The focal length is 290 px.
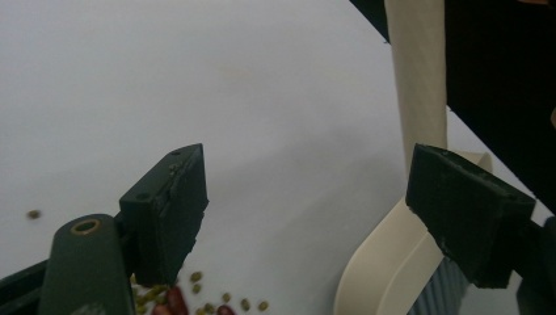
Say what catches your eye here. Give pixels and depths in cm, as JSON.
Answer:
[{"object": "brush handle", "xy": [418, 79], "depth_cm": 13.2}]

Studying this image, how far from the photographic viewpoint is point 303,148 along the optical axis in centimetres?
22.5

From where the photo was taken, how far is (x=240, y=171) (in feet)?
0.63

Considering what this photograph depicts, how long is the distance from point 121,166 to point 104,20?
0.13 m

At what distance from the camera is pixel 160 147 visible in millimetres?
181

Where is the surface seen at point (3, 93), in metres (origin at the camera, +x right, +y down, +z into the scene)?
(-0.158, -0.037, 0.163)

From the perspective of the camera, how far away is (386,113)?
0.29 m

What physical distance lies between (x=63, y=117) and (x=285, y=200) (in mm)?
145

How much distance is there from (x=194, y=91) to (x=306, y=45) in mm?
149

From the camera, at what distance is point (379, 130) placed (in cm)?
27.4

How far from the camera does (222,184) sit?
183 mm

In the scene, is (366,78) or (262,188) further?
(366,78)

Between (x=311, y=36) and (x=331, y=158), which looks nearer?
(x=331, y=158)

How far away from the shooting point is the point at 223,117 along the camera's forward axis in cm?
21.3

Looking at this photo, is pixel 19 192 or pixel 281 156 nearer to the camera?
pixel 19 192

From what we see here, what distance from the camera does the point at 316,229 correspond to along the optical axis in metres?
0.19

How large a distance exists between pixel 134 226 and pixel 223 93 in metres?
0.17

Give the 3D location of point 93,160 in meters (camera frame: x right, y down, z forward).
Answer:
(-0.105, 0.002, 0.161)
